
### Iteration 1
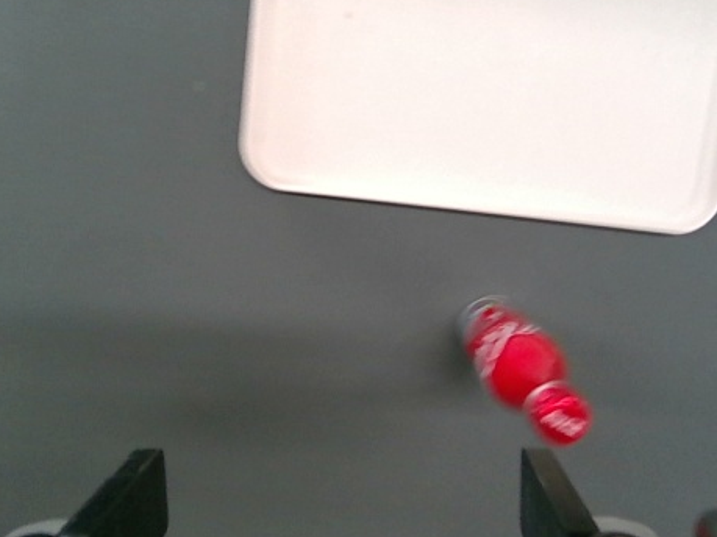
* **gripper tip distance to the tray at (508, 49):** 38.6 centimeters.

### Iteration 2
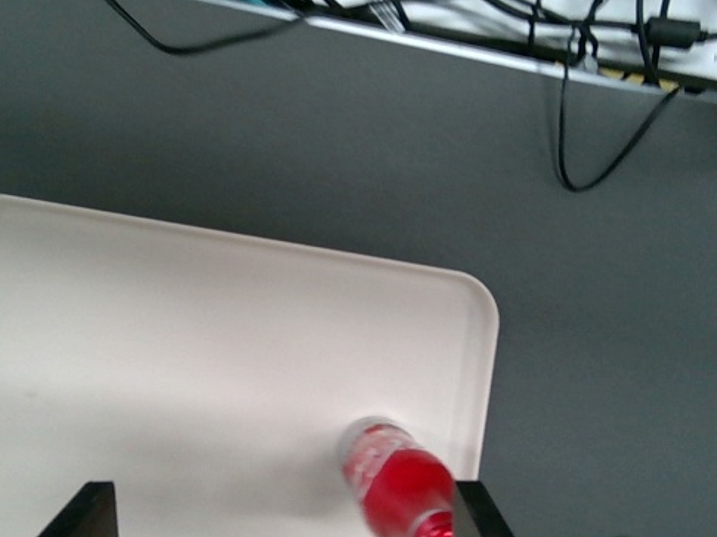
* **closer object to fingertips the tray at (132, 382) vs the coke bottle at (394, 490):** The coke bottle.
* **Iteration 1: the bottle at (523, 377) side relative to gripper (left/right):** Right.
